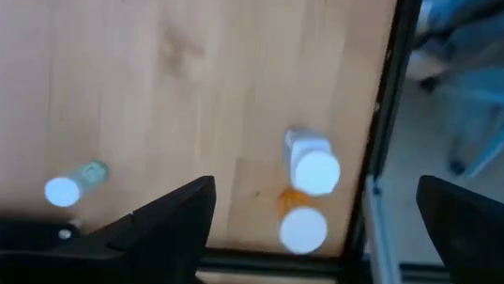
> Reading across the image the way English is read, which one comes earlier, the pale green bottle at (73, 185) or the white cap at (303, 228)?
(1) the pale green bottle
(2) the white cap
(1)
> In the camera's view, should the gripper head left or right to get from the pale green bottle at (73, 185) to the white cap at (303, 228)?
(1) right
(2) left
(1)
